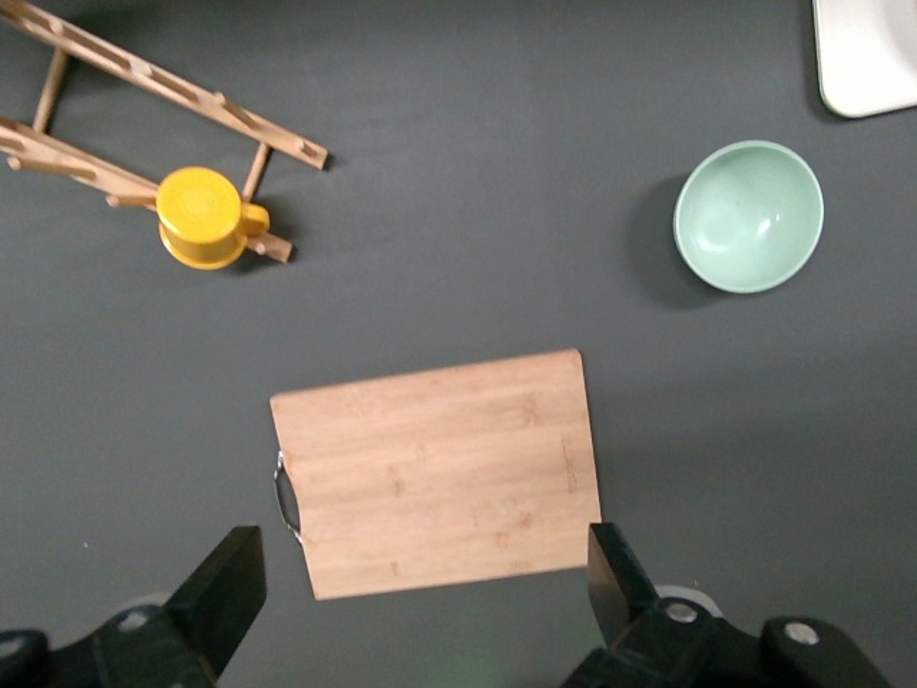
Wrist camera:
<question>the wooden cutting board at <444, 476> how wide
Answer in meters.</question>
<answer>0.323 m.</answer>
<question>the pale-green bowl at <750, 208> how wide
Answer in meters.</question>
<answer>0.133 m.</answer>
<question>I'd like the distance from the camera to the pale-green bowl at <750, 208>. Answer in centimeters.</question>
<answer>54.3 cm.</answer>
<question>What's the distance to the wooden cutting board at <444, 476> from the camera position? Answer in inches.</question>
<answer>23.5 in.</answer>
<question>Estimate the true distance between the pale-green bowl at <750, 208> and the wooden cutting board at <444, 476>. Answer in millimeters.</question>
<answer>412 mm.</answer>
